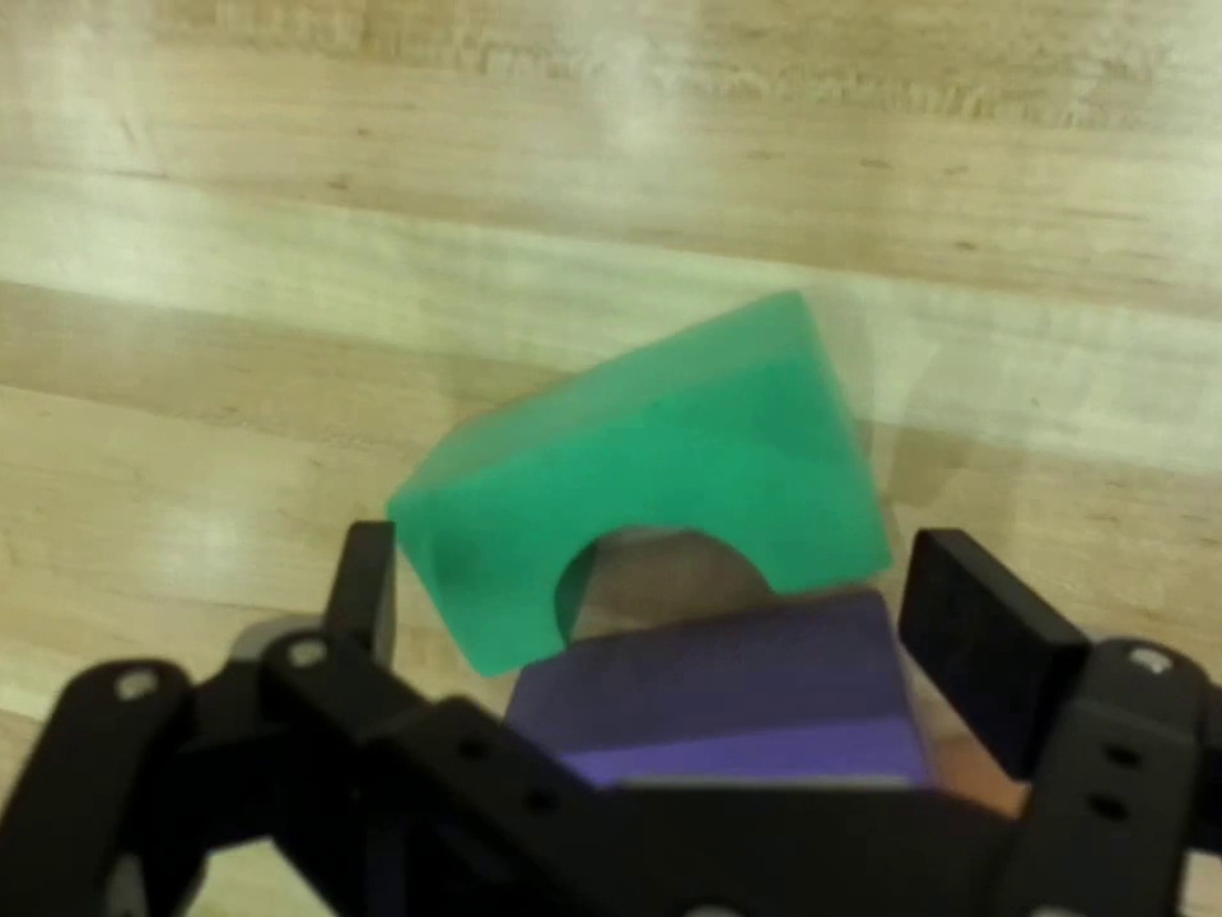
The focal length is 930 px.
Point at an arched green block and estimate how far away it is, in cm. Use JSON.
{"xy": [691, 437], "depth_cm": 14.1}
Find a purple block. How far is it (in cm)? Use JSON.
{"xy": [760, 696], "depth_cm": 15.9}
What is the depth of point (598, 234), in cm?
17.1
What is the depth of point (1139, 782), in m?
0.086
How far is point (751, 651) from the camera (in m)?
0.174
